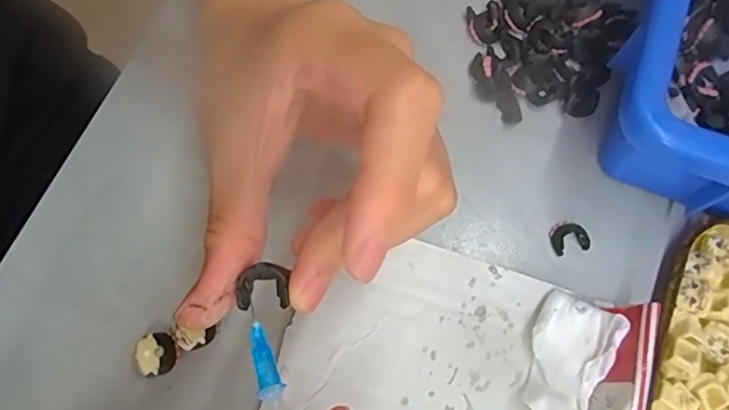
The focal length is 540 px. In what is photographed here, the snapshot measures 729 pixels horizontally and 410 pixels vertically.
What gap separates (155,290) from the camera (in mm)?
227

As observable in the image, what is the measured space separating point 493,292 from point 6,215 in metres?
0.277

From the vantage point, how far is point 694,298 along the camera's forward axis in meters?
0.214

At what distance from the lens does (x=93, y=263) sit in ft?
0.757

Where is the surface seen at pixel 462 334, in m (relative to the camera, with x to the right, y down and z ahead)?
(0.041, 0.054, 0.223)

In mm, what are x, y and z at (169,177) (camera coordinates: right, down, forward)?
(-87, -12, 239)

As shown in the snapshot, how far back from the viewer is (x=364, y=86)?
0.121 meters

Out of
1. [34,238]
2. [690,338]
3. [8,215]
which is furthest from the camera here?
[8,215]

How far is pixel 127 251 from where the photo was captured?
23.3 centimetres

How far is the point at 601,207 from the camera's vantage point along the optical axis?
242mm

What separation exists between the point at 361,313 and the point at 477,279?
0.052m

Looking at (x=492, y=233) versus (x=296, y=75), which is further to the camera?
(x=492, y=233)

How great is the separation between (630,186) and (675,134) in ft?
0.204

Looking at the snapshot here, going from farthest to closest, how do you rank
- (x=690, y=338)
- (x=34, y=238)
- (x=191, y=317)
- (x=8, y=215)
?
(x=8, y=215) > (x=34, y=238) > (x=690, y=338) > (x=191, y=317)

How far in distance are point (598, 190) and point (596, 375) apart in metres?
0.083

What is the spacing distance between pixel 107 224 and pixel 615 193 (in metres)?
0.227

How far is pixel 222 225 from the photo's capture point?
151mm

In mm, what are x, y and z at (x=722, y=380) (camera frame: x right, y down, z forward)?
(137, 67, 205)

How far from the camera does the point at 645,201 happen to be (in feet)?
0.797

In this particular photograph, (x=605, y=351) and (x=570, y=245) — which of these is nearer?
(x=605, y=351)

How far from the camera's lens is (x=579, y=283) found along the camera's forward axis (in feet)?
0.760

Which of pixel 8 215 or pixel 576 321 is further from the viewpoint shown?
pixel 8 215

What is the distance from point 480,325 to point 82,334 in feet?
0.536
